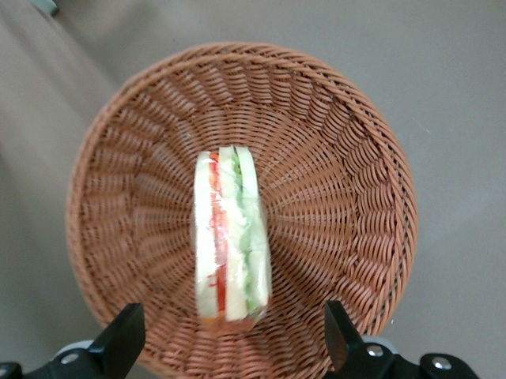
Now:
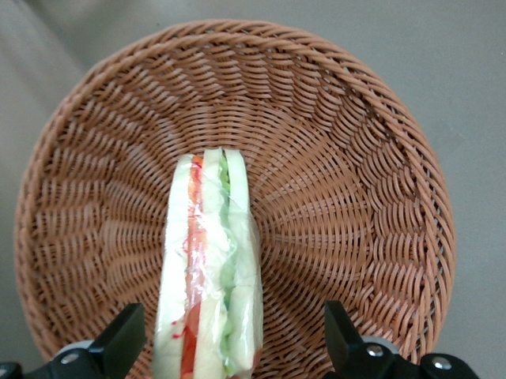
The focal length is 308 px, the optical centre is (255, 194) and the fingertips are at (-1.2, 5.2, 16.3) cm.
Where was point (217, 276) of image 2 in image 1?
[238, 243]
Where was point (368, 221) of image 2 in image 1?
[352, 203]
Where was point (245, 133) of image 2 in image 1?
[251, 133]
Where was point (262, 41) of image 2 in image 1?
[265, 60]
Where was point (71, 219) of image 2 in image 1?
[109, 206]
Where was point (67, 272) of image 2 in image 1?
[108, 250]
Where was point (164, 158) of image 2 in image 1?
[184, 154]
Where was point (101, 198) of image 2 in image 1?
[131, 189]
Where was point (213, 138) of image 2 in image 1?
[225, 137]
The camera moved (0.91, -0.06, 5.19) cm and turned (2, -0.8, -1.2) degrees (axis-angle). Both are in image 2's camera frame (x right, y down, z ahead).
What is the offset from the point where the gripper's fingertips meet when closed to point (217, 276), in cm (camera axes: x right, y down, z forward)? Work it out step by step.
Match in image 1: (238, 243)
Lens distortion: small
Without the rotation = (238, 243) rotated by (-2, 0.8, 1.2) degrees = (241, 254)
Shift in x = 241 - 217 = 24 px
Pixels from centre = 241 - 255 = -14 px
Depth = (focal length * move right - pixels from centre * move ahead) / shift = (308 * 0.91 - (-14) * 5.19) / 24 = (280.28 - (-72.66)) / 24 = 352.94 / 24 = 14.7 cm
Right of the camera = (x - centre x) * depth / focal length = (217 - 255) * 14.7 / 308 = -1.8 cm
Down from the camera = (y - centre y) * depth / focal length = (276 - 194) * 14.7 / 308 = 3.9 cm
Offset = (right, down, depth) - fingertips = (-1.8, 3.9, 14.7) - (-1.2, 5.2, 16.3) = (-0.6, -1.3, -1.6) cm
Between the fingers? maybe
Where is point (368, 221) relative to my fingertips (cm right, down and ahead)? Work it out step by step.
Match in image 1: (352, 203)
Lens distortion: small
Without the rotation = (352, 203) rotated by (-2, 0.8, 1.2) degrees = (357, 216)
Shift in x = 357 - 368 = -11 px
Pixels from centre = 357 - 255 = 102 px
Depth = (focal length * move right - pixels from centre * move ahead) / shift = (308 * 0.91 - 102 * 5.19) / (-11) = (280.28 - 529.38) / (-11) = -249.1 / (-11) = 22.6 cm
Right of the camera = (x - centre x) * depth / focal length = (368 - 255) * 22.6 / 308 = 8.3 cm
Down from the camera = (y - centre y) * depth / focal length = (221 - 194) * 22.6 / 308 = 2.0 cm
Offset = (right, down, depth) - fingertips = (8.3, 2.0, 22.6) - (-1.2, 5.2, 16.3) = (9.5, -3.2, 6.3) cm
Between the fingers? no
